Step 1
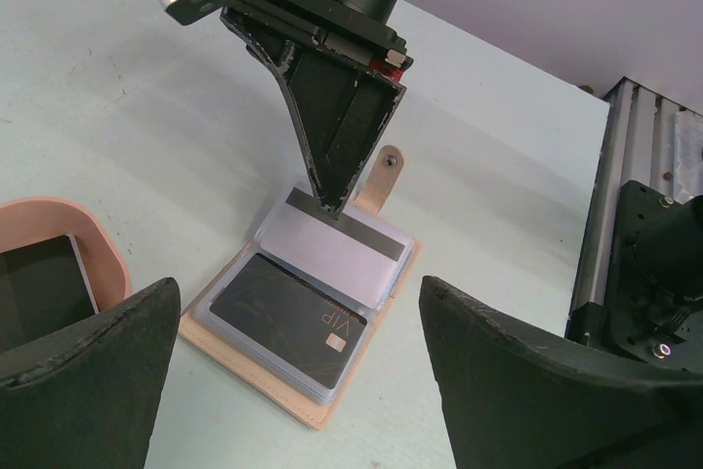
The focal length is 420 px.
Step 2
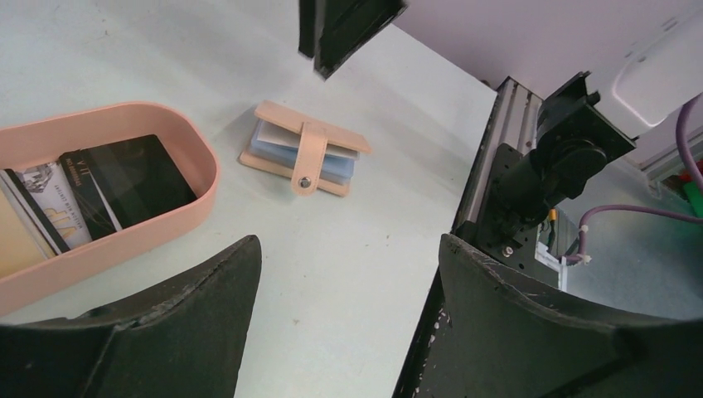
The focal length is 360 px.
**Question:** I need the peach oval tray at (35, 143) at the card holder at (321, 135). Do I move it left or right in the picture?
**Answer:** Right

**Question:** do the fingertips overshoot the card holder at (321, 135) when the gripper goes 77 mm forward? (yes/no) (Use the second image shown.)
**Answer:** No

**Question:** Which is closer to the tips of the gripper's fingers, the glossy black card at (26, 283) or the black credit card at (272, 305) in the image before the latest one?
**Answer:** The black credit card

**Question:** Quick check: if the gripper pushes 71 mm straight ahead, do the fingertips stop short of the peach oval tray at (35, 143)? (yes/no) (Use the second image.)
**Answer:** Yes

